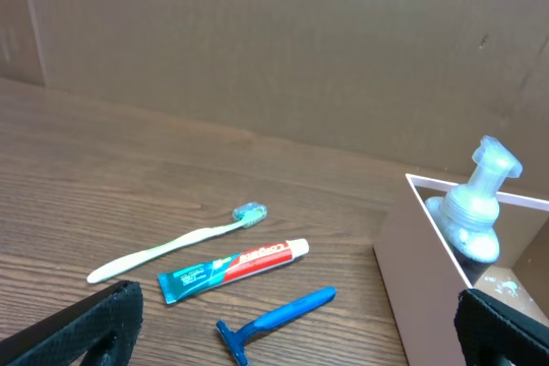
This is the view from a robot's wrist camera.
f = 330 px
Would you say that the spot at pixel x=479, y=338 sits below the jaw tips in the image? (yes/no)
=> Yes.
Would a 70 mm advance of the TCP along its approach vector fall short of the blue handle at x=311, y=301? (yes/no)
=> Yes.
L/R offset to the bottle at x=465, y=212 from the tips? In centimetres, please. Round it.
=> The side-to-side move that centers the gripper on the bottle at x=465, y=212 is 14 cm right.
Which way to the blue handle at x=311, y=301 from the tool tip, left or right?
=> With respect to the fingers, the blue handle at x=311, y=301 is located on the right.
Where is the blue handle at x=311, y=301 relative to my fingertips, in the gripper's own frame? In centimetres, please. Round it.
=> Using the gripper's own axes, the move from the fingertips to the blue handle at x=311, y=301 is 1 cm right, 15 cm down and 15 cm forward.
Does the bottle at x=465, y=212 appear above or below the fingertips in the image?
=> In the image, the bottle at x=465, y=212 is above the fingertips.
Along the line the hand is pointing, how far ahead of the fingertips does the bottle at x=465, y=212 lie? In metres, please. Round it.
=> Looking down the gripper's axis, the fingertips are behind the bottle at x=465, y=212 by 0.16 m.
